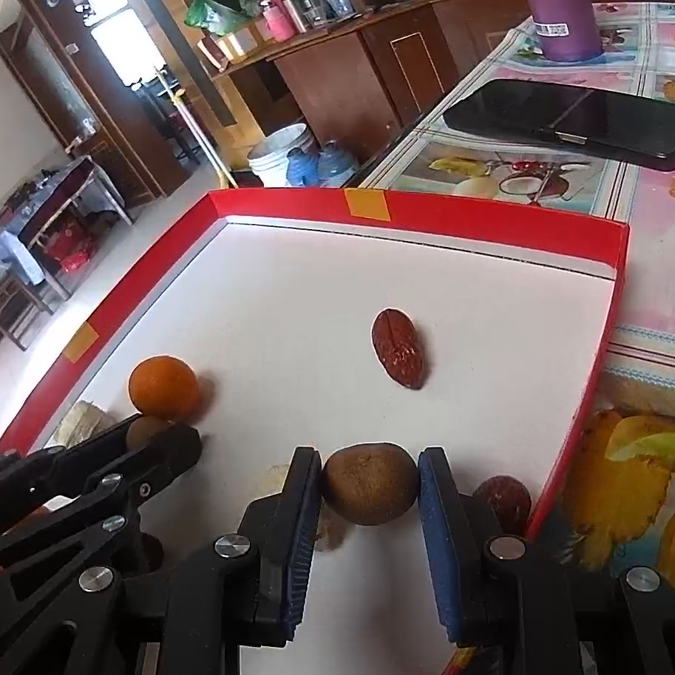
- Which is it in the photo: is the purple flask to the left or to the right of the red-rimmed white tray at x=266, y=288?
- Right
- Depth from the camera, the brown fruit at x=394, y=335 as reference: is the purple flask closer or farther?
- Farther
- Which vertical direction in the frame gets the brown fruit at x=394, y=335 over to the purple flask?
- Up
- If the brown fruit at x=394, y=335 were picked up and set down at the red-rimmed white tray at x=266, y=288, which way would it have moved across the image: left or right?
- Left
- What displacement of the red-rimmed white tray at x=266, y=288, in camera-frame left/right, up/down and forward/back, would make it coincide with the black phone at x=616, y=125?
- Right: 7.9 inches, up: 4.0 inches, back: 0.7 inches
